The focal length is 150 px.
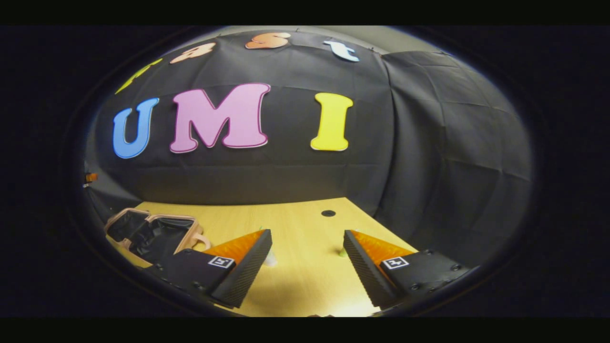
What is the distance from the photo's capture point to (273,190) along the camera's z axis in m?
0.55

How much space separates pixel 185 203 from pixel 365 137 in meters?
0.89

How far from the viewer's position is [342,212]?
1.754ft

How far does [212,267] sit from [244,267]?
0.02 metres

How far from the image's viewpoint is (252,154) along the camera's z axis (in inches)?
18.02

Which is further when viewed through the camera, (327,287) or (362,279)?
(327,287)

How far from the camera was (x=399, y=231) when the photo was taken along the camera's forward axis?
2.186 feet

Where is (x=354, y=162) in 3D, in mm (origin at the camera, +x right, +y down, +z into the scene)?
(209, -100, 587)

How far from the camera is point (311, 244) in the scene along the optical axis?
364 millimetres

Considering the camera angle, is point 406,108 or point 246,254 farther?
point 406,108

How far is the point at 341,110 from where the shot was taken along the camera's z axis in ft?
1.50

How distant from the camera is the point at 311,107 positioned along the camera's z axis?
426 mm

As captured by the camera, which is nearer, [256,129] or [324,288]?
[324,288]

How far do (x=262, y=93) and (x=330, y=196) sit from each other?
545 millimetres

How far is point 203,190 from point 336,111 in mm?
622

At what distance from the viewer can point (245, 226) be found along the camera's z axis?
432 mm

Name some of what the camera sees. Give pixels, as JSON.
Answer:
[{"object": "open suitcase", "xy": [152, 233]}]

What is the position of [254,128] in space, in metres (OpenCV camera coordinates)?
(-0.162, -0.197, 0.411)
